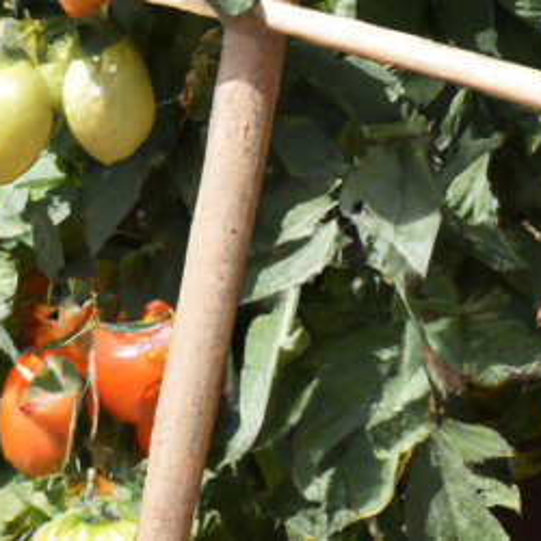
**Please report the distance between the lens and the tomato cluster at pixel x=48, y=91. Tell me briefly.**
695 millimeters or so.

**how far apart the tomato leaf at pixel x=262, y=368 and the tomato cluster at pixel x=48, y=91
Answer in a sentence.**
I'd say 173 millimeters.

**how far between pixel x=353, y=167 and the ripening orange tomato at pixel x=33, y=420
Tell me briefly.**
Close to 215 millimeters.

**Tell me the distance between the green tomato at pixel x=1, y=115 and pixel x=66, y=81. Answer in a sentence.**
I'd say 37 millimeters.

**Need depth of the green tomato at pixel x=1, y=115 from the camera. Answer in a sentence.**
The camera is 679 millimeters from the green tomato at pixel x=1, y=115.

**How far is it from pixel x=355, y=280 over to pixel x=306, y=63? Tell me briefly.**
Roughly 114 millimeters in a straight line.

